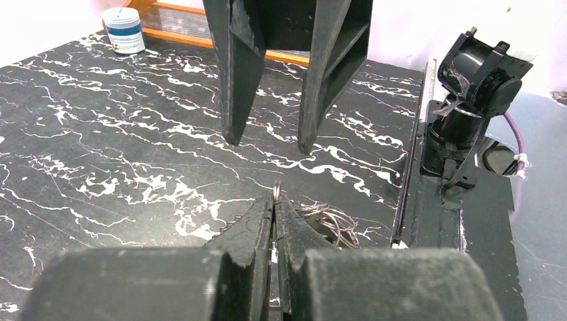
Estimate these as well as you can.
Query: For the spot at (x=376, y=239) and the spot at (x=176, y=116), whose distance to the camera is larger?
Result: The spot at (x=176, y=116).
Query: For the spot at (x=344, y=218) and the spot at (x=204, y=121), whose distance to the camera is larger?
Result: The spot at (x=204, y=121).
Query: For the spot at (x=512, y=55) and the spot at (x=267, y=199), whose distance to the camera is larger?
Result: The spot at (x=512, y=55).
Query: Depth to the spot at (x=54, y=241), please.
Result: Approximately 28.3 cm.
